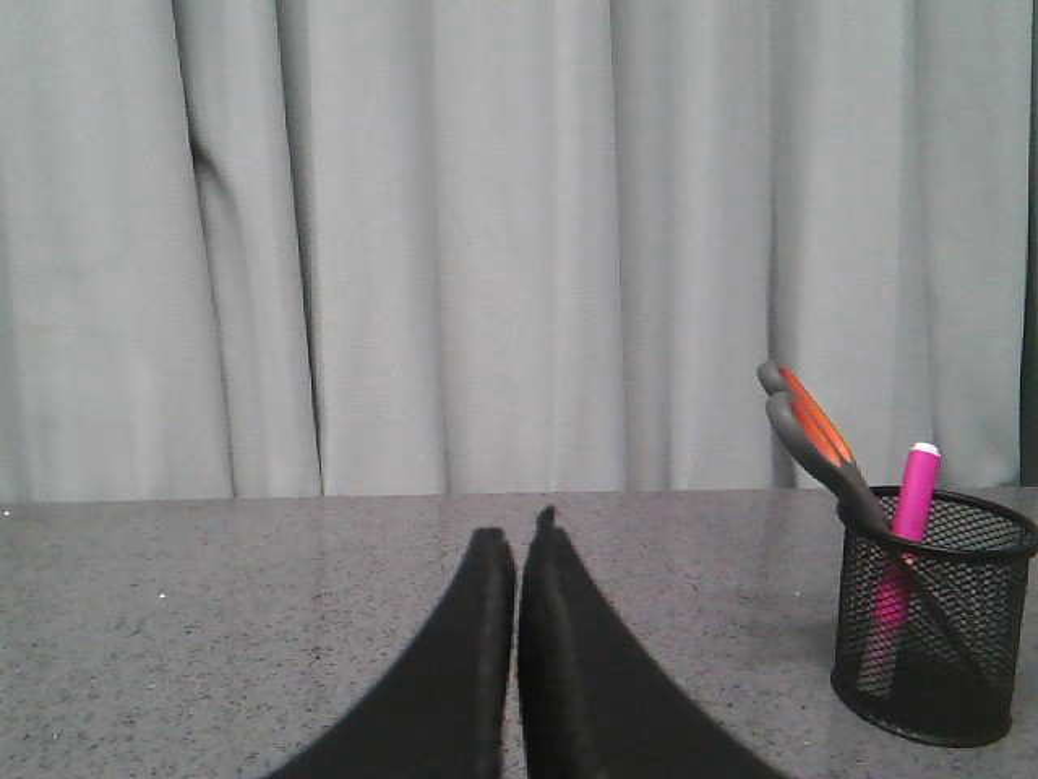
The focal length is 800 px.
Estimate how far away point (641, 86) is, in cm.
67.1
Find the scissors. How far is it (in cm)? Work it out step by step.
Position in the image: (802, 422)
Opposite edges: (759, 367), (884, 535)
Size in pixels = sqrt((884 - 759)^2 + (535 - 367)^2) = 209 px
Actual size ≈ 9.9 cm
Distance = focal length * actual size / size in pixels = 800 * 9.9 / 209 = 37.9 cm
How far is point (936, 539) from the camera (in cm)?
43.0
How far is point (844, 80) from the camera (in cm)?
65.9
